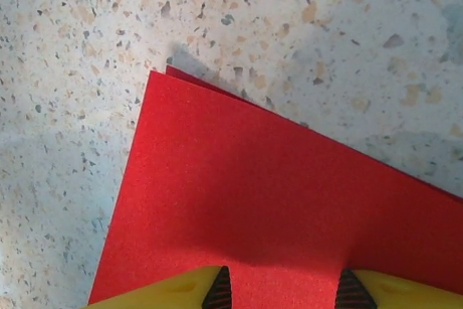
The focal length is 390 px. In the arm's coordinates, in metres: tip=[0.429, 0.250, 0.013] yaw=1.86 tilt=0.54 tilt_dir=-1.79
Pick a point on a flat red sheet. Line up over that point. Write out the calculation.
Flat red sheet: pixel (301, 185)
Where the gripper would land: (297, 275)
Error right in the picture ≈ 0.001 m
Error up in the picture ≈ 0.025 m
Picture right, in the arm's axes = (cos(yaw), sin(yaw)) = (cos(1.86), sin(1.86)) = (-0.285, 0.958)
Picture up, in the arm's axes = (-sin(yaw), cos(yaw)) = (-0.958, -0.285)
Move = error right × picture right + error up × picture up = 0.001 × (-0.285, 0.958) + 0.025 × (-0.958, -0.285) = (-0.024, -0.006) m
Target = tip + move = (0.429, 0.250) + (-0.024, -0.006) = (0.405, 0.244) m
Length of the move = √((-0.024)² + (-0.006)²) = 0.025 m
Lined up before moving (within 0.02 m)? 0.025 ≥ 0.02, so no
